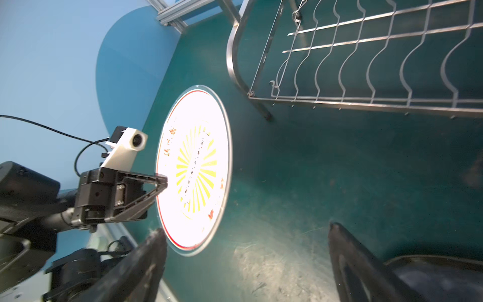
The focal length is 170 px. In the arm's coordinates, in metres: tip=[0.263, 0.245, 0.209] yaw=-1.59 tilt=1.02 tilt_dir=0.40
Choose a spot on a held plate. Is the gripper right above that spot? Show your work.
Held plate: at (195, 170)
Spot straight below the gripper: (315, 225)
Error right in the image: about -0.112 m
Error up in the image: about 0.063 m
Image right, in the arm's axes = (cos(yaw), sin(yaw)) = (cos(-1.59), sin(-1.59)) = (-0.019, -1.000)
Image up, in the arm's axes = (-sin(yaw), cos(yaw)) = (1.000, -0.019)
Move = error right * image right + error up * image up = -0.112 * (-0.019, -1.000) + 0.063 * (1.000, -0.019) = (0.065, 0.111) m
Target = tip + move = (0.263, 0.245) + (0.065, 0.111) = (0.328, 0.356) m
Length of the move = sqrt(0.065^2 + 0.111^2) = 0.129 m
Lined up (within 0.02 m)? 0.129 >= 0.02, so no
